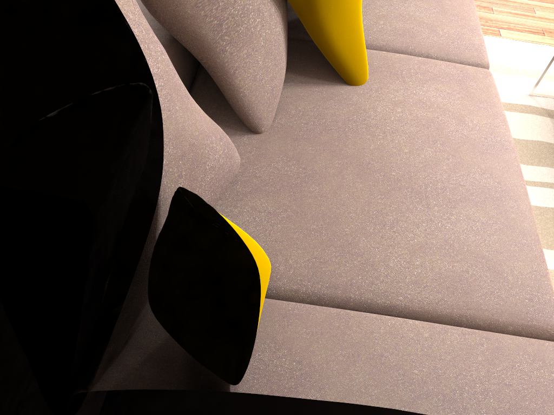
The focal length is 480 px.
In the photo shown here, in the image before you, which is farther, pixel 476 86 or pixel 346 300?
pixel 476 86

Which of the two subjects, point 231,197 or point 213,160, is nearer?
point 213,160

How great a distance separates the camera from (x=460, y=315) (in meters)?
1.04

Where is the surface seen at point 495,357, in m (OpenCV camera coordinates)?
(0.44, 0.30, 0.97)

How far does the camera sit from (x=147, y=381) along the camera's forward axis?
88 cm

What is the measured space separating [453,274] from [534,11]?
276 centimetres

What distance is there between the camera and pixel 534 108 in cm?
243

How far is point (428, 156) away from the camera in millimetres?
1284

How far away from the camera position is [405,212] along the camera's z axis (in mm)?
1168

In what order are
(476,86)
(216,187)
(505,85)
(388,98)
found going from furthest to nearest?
1. (505,85)
2. (476,86)
3. (388,98)
4. (216,187)

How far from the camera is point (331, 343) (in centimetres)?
95

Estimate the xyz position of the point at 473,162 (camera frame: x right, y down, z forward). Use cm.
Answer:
(53, -12, 130)

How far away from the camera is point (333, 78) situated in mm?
1484

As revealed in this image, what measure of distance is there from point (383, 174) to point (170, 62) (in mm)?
587

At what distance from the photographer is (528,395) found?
0.92 m

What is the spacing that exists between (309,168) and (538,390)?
693 millimetres

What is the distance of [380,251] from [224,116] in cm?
58

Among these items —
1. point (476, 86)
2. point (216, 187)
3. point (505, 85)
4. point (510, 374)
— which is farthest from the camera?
point (505, 85)

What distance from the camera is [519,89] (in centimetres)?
252

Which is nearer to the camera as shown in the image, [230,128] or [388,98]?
[230,128]

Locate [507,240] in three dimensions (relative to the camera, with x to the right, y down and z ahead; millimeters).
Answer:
(558, 81, 1163)

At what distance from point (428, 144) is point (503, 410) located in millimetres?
697

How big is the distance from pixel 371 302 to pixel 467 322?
0.21 metres
